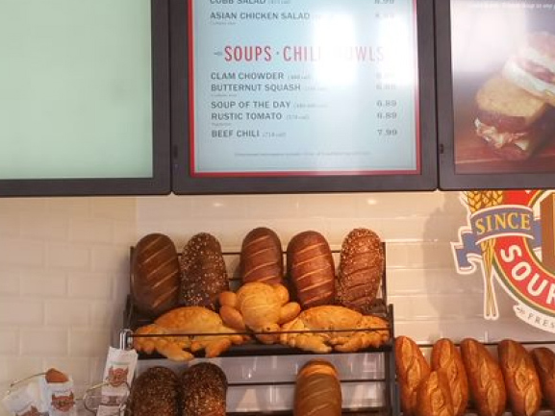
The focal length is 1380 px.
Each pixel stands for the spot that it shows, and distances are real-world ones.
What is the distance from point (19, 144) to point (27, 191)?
113mm

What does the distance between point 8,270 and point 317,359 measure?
47.9 inches

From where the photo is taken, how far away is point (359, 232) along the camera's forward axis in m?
5.29

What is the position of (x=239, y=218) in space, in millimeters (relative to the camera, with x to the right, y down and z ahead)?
(-146, 43, 5567)

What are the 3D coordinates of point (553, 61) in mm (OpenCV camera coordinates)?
(635, -338, 3132)

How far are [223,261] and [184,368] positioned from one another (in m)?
0.44

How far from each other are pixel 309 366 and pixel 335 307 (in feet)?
0.96

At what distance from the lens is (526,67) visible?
10.3 ft

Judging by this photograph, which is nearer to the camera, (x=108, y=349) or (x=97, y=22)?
(x=97, y=22)

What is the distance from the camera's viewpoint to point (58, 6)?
319 cm

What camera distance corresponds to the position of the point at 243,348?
4.97m

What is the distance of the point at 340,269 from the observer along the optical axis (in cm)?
525

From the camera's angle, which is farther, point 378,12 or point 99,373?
point 99,373

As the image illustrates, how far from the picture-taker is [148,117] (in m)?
3.13

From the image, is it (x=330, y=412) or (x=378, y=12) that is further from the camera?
(x=330, y=412)

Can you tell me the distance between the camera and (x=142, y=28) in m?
3.18

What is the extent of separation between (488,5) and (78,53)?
3.08 ft

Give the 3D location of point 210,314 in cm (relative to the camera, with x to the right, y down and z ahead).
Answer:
(-24, 39, 503)

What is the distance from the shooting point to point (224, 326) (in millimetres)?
5032

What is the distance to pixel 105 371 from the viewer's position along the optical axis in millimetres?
4771

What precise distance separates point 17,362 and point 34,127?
1915mm
